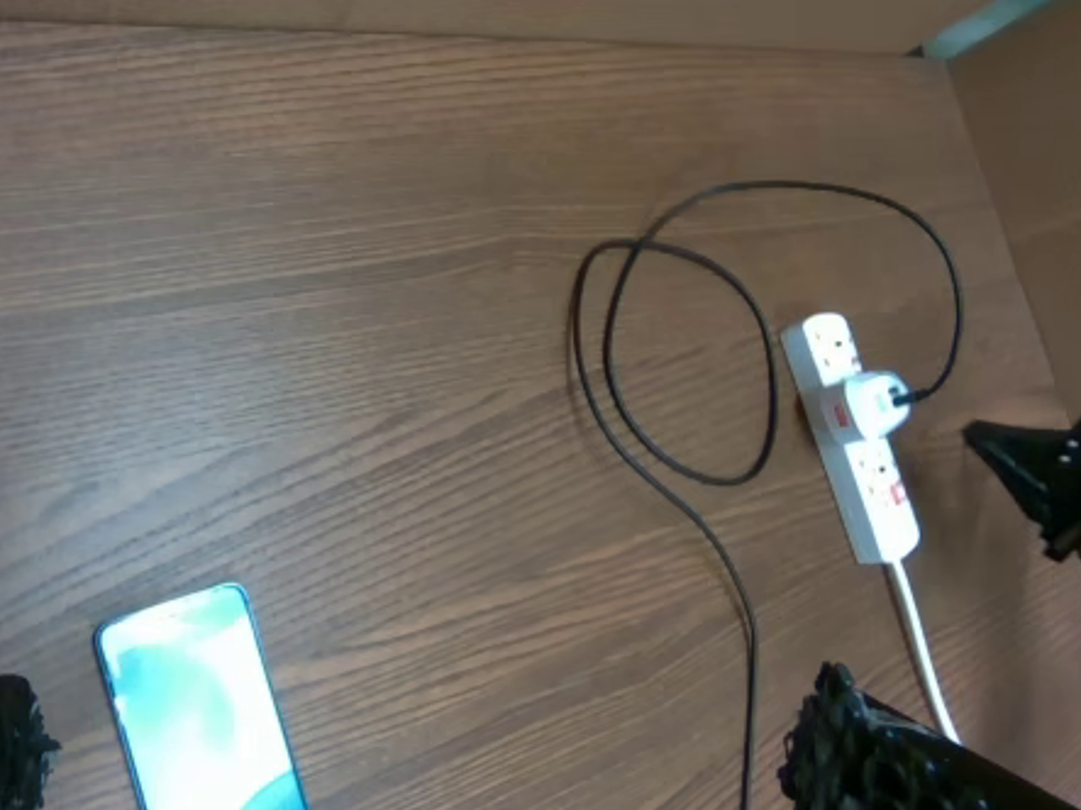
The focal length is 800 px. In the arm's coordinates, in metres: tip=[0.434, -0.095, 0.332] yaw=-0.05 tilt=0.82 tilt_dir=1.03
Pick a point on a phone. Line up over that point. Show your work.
Phone: at (220, 794)
Going straight down, the gripper lands at: (116, 654)
Gap right in the image: about 0.055 m
Gap up in the image: about -0.067 m
Image right, in the arm's axes = (cos(yaw), sin(yaw)) = (cos(-0.05), sin(-0.05)) = (0.999, -0.050)
Image up, in the arm's axes = (-sin(yaw), cos(yaw)) = (0.050, 0.999)
Move = gap right * image right + gap up * image up = 0.055 * (0.999, -0.050) + (-0.067) * (0.050, 0.999) = (0.052, -0.070) m
Target = tip + move = (0.434, -0.095) + (0.052, -0.070) = (0.486, -0.165) m
Length of the move = sqrt(0.052^2 + (-0.070)^2) = 0.087 m
Lined up before the move (within 0.02 m)? 0.087 >= 0.02, so no
